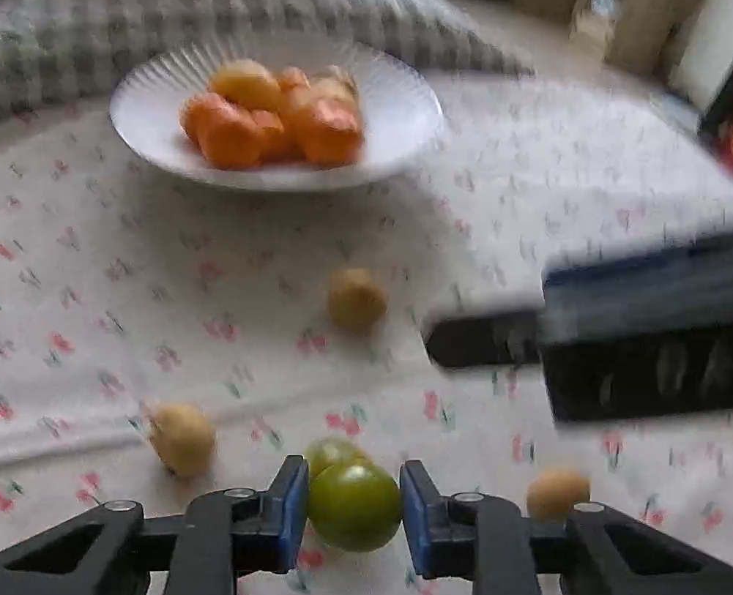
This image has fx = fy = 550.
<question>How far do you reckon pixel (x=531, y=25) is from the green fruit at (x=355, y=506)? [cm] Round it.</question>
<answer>Around 239 centimetres</answer>
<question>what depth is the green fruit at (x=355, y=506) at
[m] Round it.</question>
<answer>Around 0.13 metres</answer>
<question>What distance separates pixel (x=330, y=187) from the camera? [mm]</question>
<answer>Around 332 millimetres</answer>
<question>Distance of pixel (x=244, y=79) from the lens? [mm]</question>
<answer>Around 326 millimetres</answer>
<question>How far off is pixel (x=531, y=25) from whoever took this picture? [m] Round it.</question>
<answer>Around 2.06 metres</answer>
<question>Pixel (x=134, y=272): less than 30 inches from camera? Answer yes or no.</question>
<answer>Yes</answer>
